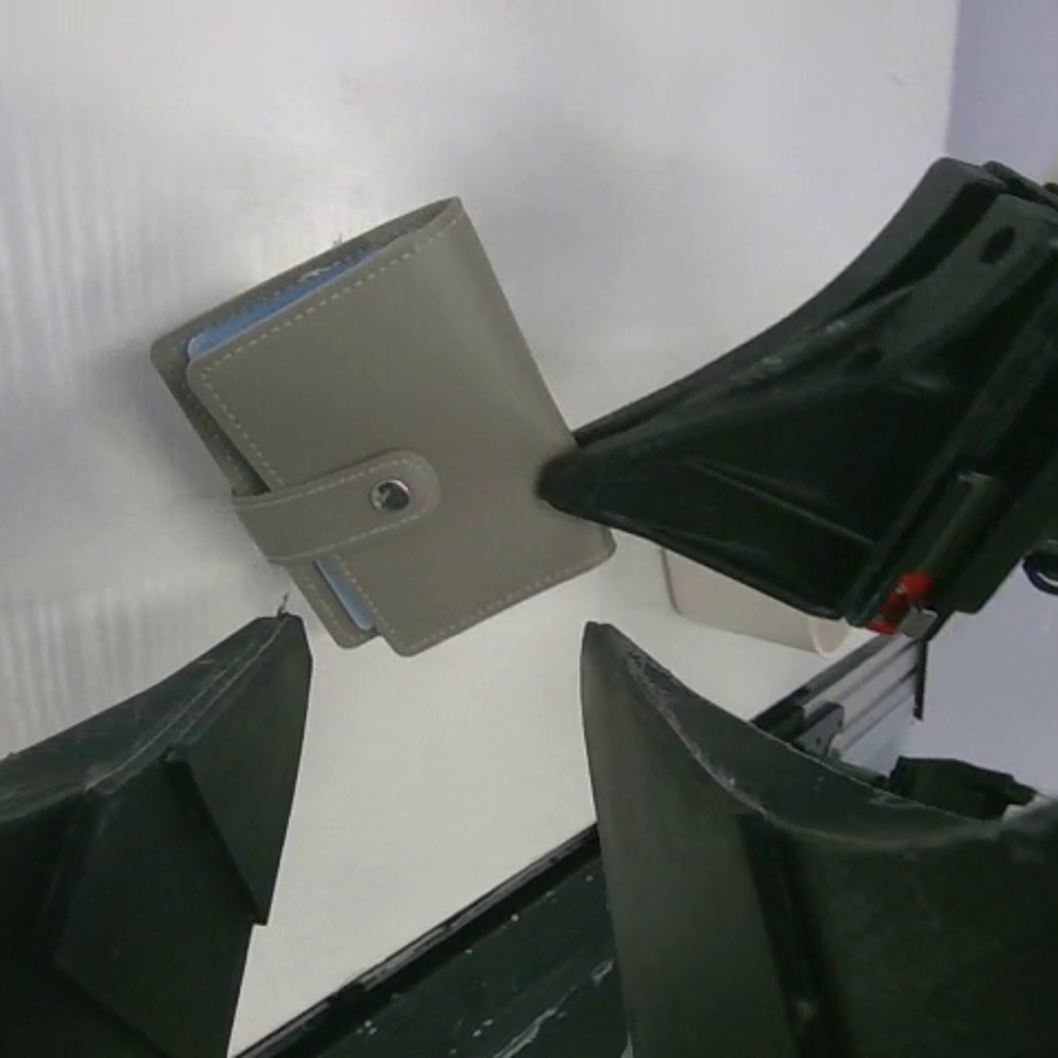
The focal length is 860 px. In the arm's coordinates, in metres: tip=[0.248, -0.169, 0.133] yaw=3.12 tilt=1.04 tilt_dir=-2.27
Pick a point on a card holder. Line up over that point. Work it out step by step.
Card holder: pixel (364, 395)
Going straight down, the gripper lands at: (115, 546)
Offset right in the picture ≈ 0.031 m
Offset up in the picture ≈ 0.041 m
Picture right, in the arm's axes = (cos(yaw), sin(yaw)) = (cos(3.12), sin(3.12)) = (-1.000, 0.022)
Picture up, in the arm's axes = (-sin(yaw), cos(yaw)) = (-0.022, -1.000)
Move = offset right × picture right + offset up × picture up = 0.031 × (-1.000, 0.022) + 0.041 × (-0.022, -1.000) = (-0.032, -0.040) m
New position = tip + move = (0.248, -0.169) + (-0.032, -0.040) = (0.216, -0.209) m
Distance to move = √((-0.032)² + (-0.040)²) = 0.051 m
Already lined up (within 0.02 m)? 0.051 ≥ 0.02, so no
